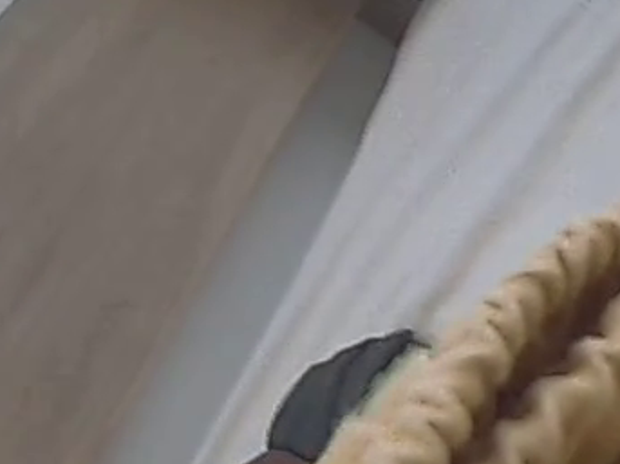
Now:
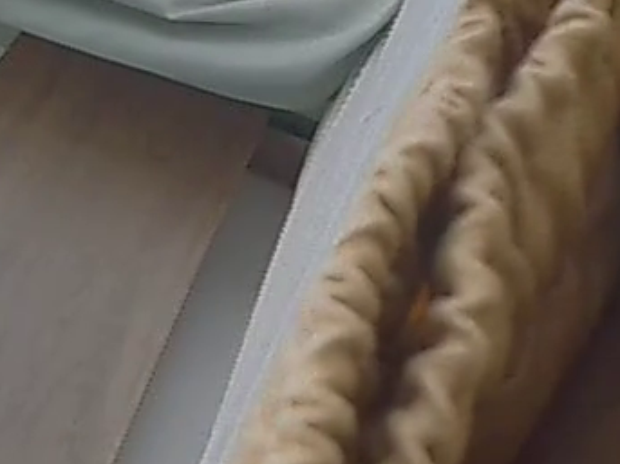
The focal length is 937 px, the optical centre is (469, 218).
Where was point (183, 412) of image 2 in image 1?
[282, 209]
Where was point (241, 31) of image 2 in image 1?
out of view
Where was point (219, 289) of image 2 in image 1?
[323, 118]
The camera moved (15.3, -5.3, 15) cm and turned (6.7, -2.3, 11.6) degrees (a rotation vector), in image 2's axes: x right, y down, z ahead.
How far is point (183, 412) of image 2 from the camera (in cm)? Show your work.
In image 1: (282, 209)
Lens distortion: too large to triangulate
Depth by eye ≈ 104.6 cm
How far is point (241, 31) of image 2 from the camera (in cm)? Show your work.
In image 1: out of view, so can't triangulate
Depth by eye ≈ 116.7 cm
